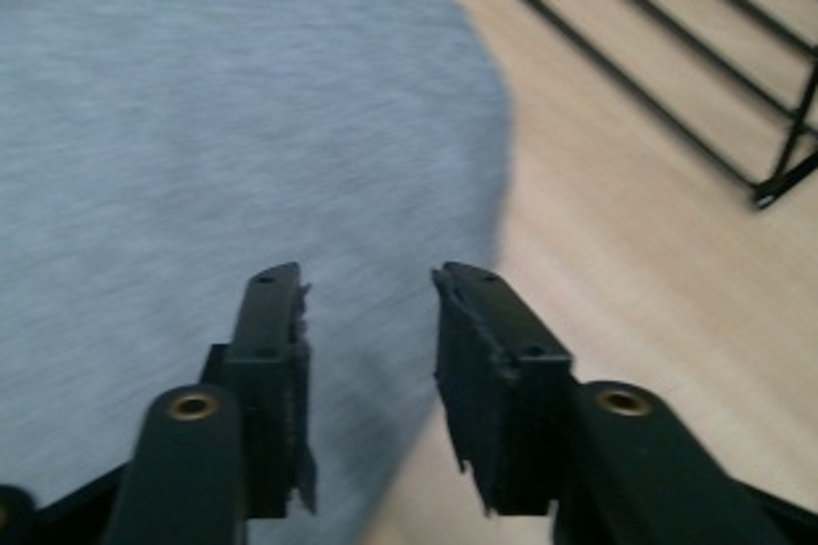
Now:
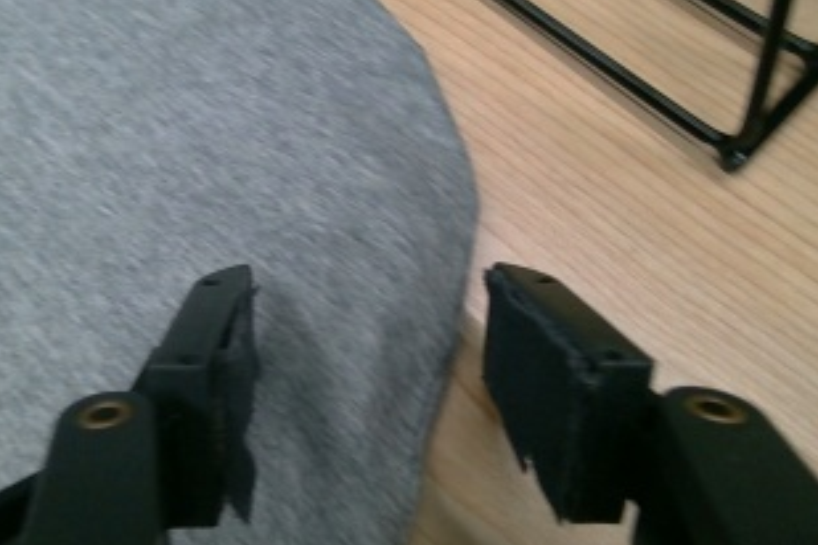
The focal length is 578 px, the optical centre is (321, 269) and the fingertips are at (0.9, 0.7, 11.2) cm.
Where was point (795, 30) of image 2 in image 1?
[812, 120]
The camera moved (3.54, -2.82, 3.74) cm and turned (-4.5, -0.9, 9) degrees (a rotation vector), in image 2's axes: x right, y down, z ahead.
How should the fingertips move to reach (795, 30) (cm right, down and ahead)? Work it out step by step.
In image 1: (812, 120)
Lens distortion: small
Corrected for the turn = (812, 120) rotated by (4.5, 0.9, -9) degrees = (808, -12)
Disparity in y = -12 − 30 = -42 px
Pixels from centre = -12 − 269 = -281 px
Depth = (focal length × move down − pixels from centre × move ahead) / disparity = (578 × (-2.82) − (-281) × 3.74) / (-42) = (-1629.96 − (-1050.94)) / (-42) = -579.02 / (-42) = 13.8 cm
Right of the camera = (x − centre x) × depth / focal length = (795 − 321) × 13.8 / 578 = 11.3 cm
Down from the camera = (y − centre y) × depth / focal length = (30 − 269) × 13.8 / 578 = -5.7 cm
From the fingertips = (right, down, depth) − fingertips = (11.3, -5.7, 13.8) − (0.9, 0.7, 11.2) = (10.4, -6.4, 2.6) cm
Is that point where the fingertips would close? no
